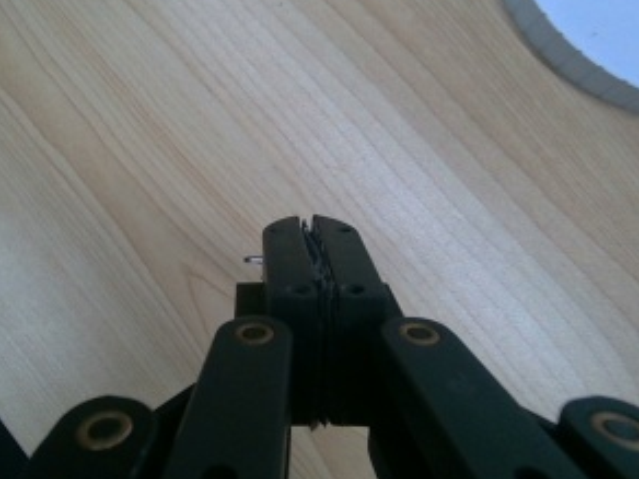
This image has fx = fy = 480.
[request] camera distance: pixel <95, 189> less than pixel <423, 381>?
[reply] No.
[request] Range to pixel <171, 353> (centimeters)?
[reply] 19.1 centimetres.
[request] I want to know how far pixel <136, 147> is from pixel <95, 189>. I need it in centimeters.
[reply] 2.5 centimetres.
